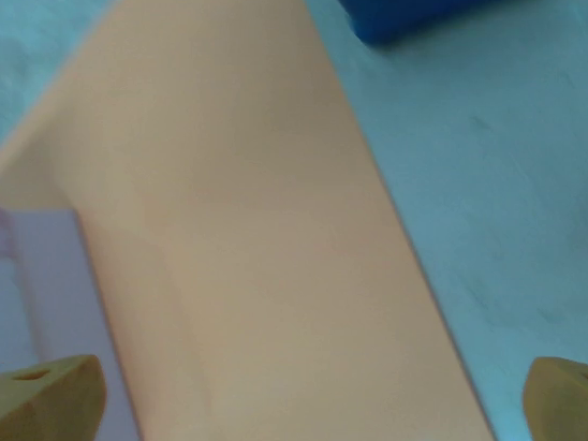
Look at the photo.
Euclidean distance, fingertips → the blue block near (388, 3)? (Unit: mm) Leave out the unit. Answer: 102
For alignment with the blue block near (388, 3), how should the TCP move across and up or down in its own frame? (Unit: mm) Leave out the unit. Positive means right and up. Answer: 21, 75
